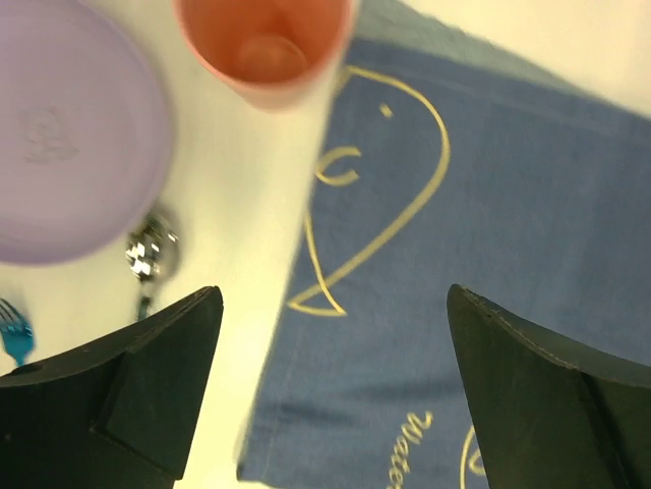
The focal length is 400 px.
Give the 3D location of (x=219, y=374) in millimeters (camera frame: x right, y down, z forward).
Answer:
(-98, 113, 347)

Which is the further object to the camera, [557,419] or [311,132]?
[311,132]

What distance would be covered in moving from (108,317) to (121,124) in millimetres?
158

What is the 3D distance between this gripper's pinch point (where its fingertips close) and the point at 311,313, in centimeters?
19.9

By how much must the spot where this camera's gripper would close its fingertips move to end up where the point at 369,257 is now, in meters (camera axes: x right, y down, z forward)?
(0.033, -0.009, 0.195)

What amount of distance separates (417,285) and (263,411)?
17.5 centimetres

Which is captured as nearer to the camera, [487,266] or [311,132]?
[311,132]

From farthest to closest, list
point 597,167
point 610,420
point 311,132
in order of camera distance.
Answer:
point 597,167, point 311,132, point 610,420

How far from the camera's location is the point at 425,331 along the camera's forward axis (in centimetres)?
35.7

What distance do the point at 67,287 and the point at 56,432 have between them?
31.3cm

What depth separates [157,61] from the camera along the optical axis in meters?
0.308

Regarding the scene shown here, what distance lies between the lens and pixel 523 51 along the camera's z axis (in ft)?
1.106

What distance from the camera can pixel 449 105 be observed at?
0.330m

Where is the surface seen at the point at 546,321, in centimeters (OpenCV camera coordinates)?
(20.1, 7.1, 36.6)

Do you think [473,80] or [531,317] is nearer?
[473,80]

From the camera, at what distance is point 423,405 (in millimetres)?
365

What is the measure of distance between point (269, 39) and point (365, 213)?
0.521 feet

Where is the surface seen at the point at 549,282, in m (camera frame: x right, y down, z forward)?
(0.200, 0.034, 0.361)

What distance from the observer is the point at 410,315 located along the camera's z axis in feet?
1.160

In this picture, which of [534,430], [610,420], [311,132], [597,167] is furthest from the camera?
[597,167]

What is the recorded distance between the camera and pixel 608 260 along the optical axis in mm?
363

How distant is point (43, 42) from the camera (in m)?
0.294

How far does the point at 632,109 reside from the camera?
0.353m

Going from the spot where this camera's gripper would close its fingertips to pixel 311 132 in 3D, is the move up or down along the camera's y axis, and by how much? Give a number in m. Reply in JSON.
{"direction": "up", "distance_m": 0.111}

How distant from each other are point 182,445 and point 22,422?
0.064 metres

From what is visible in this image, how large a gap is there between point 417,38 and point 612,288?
289 mm

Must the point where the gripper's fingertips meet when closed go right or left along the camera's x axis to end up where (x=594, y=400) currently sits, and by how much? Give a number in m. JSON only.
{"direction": "right", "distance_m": 0.042}
